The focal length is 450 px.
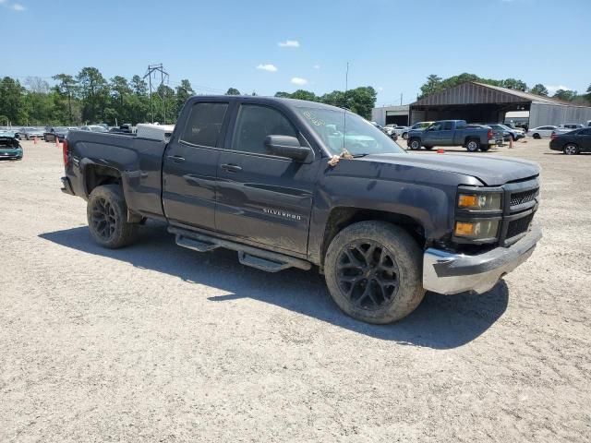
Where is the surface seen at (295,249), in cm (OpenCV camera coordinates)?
(0, 26, 417)

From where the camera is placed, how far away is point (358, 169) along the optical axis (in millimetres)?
3770

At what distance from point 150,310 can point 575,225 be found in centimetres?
693

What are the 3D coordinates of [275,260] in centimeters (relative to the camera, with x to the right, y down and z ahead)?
(-19, 38, 433)

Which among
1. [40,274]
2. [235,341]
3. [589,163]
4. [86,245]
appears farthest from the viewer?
[589,163]

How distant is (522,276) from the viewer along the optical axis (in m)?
5.01

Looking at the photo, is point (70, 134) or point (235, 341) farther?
point (70, 134)

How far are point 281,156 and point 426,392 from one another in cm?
234

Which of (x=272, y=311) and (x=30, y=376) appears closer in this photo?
(x=30, y=376)

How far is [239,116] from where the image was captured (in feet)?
15.2

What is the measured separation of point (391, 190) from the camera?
3.54m

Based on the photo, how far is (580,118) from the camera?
67500mm

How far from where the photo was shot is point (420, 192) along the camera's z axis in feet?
11.2

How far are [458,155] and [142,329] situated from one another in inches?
127

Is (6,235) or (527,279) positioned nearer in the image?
(527,279)

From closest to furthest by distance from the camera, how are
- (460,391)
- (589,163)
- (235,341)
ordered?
(460,391)
(235,341)
(589,163)

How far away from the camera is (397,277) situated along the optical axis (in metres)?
3.61

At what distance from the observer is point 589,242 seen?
6426 millimetres

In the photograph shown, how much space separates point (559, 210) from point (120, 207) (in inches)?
315

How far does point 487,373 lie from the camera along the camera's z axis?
307cm

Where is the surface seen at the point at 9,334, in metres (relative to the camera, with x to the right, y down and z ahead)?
(-2.22, 0.88, 3.51)

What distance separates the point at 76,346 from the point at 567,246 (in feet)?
20.0

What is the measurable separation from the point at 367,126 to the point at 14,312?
152 inches
